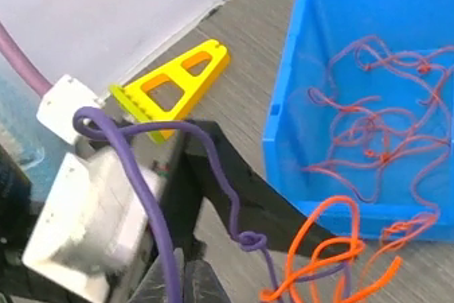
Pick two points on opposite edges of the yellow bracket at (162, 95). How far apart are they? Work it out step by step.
Real size ≈ 12.9 cm
Endpoints: (127, 112), (227, 64)
Size in the image = √((227 - 127)² + (112 - 64)²) = 111 px
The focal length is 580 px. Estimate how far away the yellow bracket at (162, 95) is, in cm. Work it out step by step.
Distance = focal length × real size / size in the image = 580 × 12.9 / 111 = 67.4 cm
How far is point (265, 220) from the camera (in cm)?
32.2
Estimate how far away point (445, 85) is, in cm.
55.3
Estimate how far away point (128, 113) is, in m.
0.688
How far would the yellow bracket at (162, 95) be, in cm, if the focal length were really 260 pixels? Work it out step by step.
Distance = focal length × real size / size in the image = 260 × 12.9 / 111 = 30.2 cm
